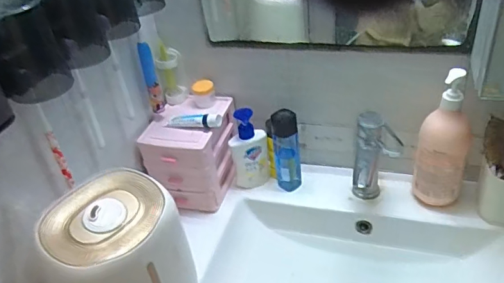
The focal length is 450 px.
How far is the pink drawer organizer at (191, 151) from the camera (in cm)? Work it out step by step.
Edge pixels: (190, 96), (190, 209)
Real size ~ 22.1 cm
Apparent size = 209 - 96 = 113 px
Distance = focal length * real size / apparent size = 450 * 22.1 / 113 = 88.0 cm
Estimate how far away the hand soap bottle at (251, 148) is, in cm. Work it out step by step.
Edge pixels: (244, 107), (252, 188)
Real size ~ 15.7 cm
Apparent size = sqrt((252 - 244)**2 + (188 - 107)**2) = 81 px
Distance = focal length * real size / apparent size = 450 * 15.7 / 81 = 87.2 cm
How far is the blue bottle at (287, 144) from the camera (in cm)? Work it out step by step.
Edge pixels: (282, 108), (290, 191)
Real size ~ 15.8 cm
Apparent size = sqrt((290 - 282)**2 + (191 - 108)**2) = 83 px
Distance = focal length * real size / apparent size = 450 * 15.8 / 83 = 85.7 cm
